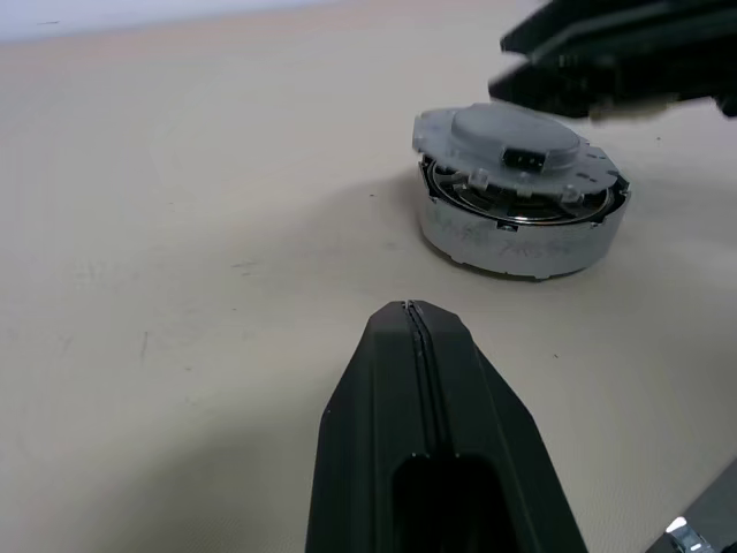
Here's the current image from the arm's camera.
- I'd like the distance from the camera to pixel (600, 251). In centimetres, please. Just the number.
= 19.2
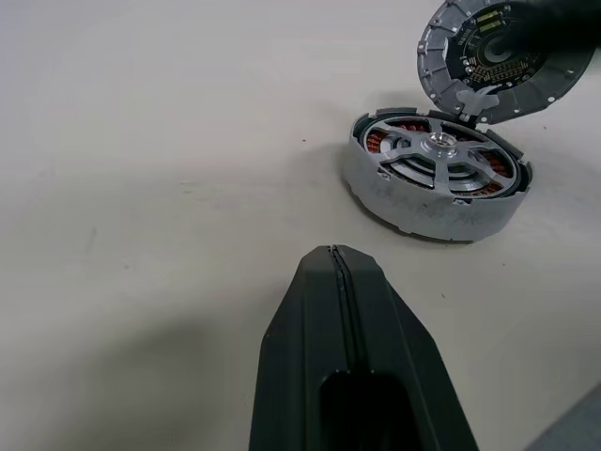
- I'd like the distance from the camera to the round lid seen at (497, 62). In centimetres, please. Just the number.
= 19.4
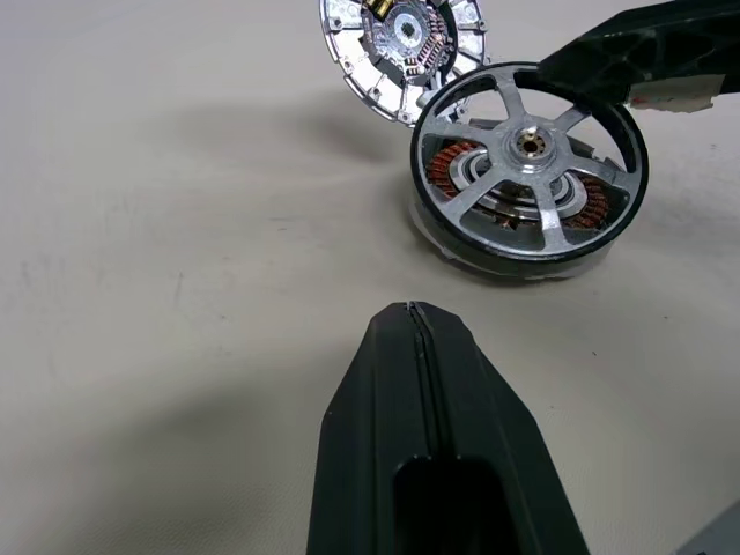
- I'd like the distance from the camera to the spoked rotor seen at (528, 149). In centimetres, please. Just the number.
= 17.4
